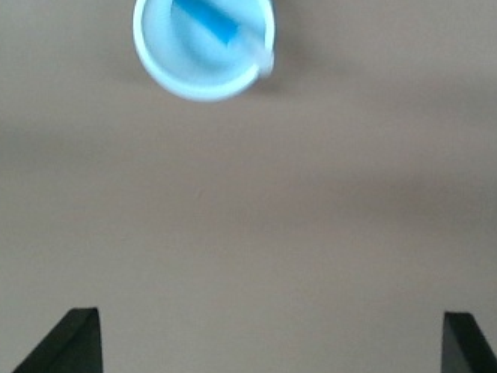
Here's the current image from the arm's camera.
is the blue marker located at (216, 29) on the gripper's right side no
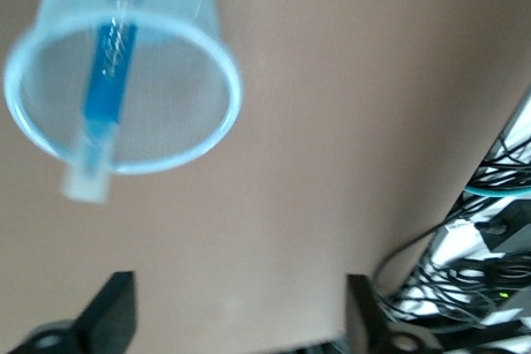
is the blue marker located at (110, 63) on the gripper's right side no
